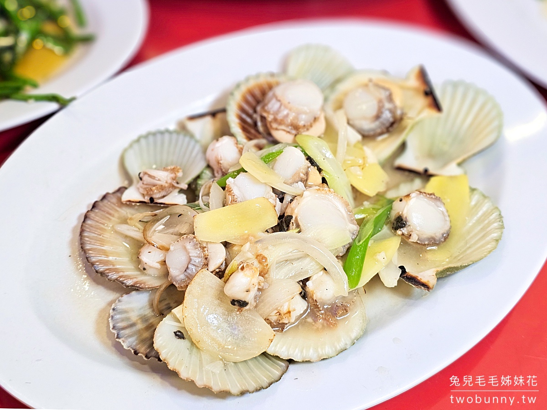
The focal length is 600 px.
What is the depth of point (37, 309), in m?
0.306
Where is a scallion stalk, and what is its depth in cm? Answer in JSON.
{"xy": [363, 243], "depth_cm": 31.6}
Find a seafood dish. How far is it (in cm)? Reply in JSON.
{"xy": [290, 215], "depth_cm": 31.6}
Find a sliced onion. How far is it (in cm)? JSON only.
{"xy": [312, 252], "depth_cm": 30.6}
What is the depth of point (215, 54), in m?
0.416
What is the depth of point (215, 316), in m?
0.292
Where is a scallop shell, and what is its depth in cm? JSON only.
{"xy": [213, 364], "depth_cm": 28.7}
